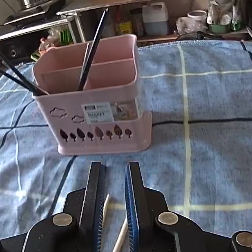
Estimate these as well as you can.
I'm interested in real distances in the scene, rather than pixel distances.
Please determine how far apart the spot at 40,128 and the spot at 37,157 are. No need to be exact. Answer: 80 mm
Please determine how far apart the spot at 146,20 and the spot at 51,42 are. No need to be exact. Answer: 617 mm
Please determine how far apart the spot at 224,136 and the spot at 221,152 are. No need to be exact. Answer: 34 mm
Check whether the distance from the camera to the spot at 224,136 is below 200 mm. (Y/N) Answer: N
Tell me the distance from the camera to the spot at 221,152. No need to be exact. Answer: 317 mm
the depth at the spot at 171,237? No need to be exact. Answer: 75 mm
Give me the range from the camera to the spot at 146,20. No need to be exact. Answer: 1513 mm
